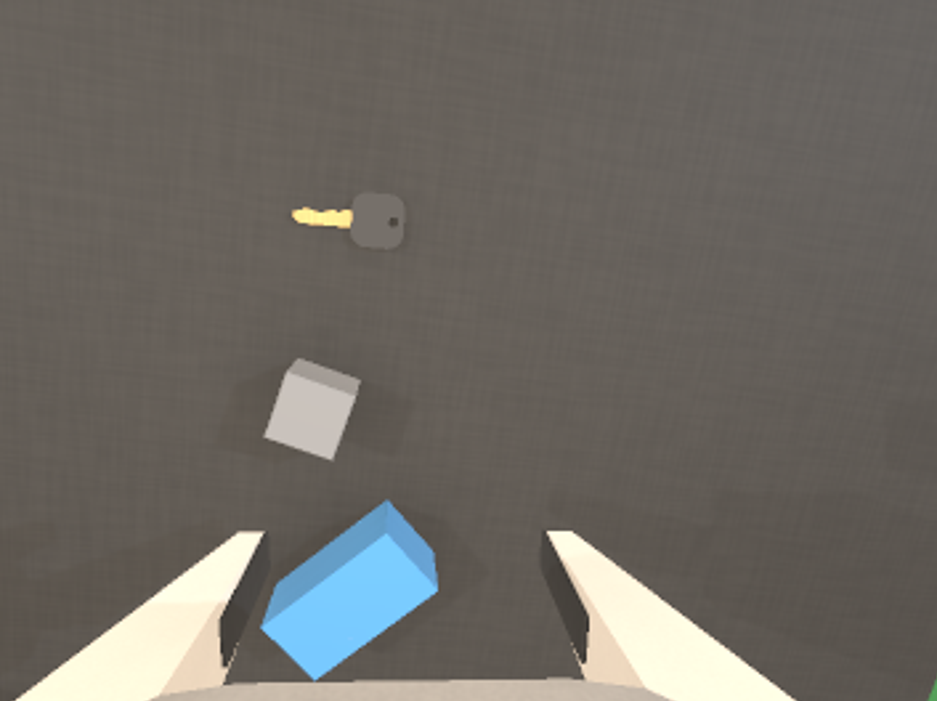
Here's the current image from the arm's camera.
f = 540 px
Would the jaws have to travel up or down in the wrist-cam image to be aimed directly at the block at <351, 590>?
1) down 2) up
1

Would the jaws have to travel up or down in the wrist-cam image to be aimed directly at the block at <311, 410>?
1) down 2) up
2

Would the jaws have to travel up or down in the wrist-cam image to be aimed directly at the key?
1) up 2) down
1

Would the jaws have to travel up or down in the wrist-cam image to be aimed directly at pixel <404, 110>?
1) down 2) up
2

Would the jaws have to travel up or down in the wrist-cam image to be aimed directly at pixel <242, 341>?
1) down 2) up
2

